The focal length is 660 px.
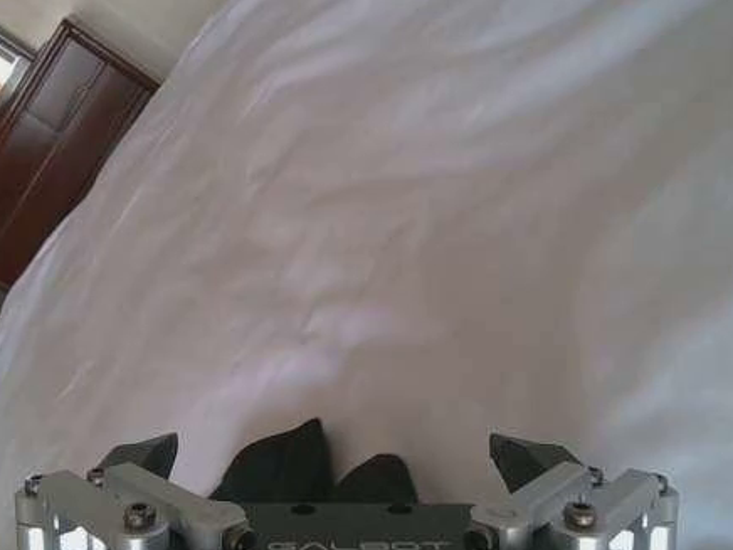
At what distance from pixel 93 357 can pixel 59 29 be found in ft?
7.247

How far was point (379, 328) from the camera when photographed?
34.0cm

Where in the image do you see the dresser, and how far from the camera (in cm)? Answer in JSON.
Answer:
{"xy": [51, 147], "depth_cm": 255.3}

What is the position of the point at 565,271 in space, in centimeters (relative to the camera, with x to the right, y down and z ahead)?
(7.7, -0.1, 26.6)

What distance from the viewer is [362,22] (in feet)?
1.836

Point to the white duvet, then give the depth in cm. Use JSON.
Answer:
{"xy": [479, 174], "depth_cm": 34.4}

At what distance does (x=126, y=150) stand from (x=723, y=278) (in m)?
1.120

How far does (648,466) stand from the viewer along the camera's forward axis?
0.200m

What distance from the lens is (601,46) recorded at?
32.5 cm

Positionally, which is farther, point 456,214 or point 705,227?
point 456,214

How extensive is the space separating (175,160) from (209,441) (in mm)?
496

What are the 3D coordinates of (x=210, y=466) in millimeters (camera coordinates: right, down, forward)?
(-94, 116, 388)

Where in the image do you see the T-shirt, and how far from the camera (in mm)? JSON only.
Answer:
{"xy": [301, 475], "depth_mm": 302}

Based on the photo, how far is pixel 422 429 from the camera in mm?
282

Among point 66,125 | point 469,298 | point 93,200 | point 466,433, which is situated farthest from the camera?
point 66,125

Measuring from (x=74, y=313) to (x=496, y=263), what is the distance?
0.680 metres

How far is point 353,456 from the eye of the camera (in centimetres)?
30.5

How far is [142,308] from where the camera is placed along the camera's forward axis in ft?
2.027

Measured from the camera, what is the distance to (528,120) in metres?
0.337

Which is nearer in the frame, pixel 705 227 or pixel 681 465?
pixel 681 465
